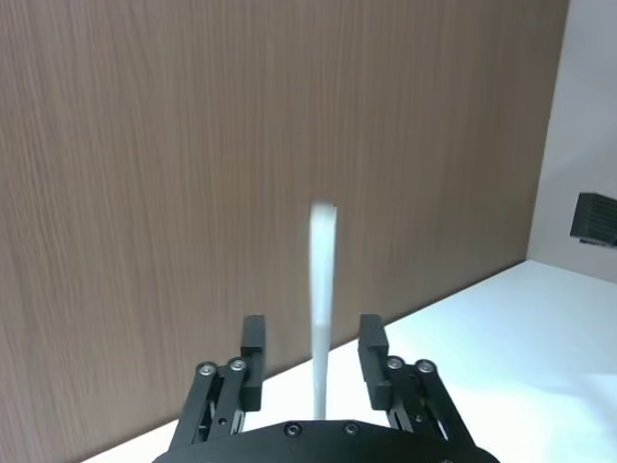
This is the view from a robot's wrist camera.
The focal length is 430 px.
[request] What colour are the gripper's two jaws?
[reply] The gripper's jaws are black.
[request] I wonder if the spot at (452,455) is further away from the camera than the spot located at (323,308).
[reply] no
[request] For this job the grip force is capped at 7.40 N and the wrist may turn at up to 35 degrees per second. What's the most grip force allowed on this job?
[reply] 7.40 N
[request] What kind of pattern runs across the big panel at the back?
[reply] Fine vertical wood grain
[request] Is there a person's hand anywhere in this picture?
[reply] No, there isn't
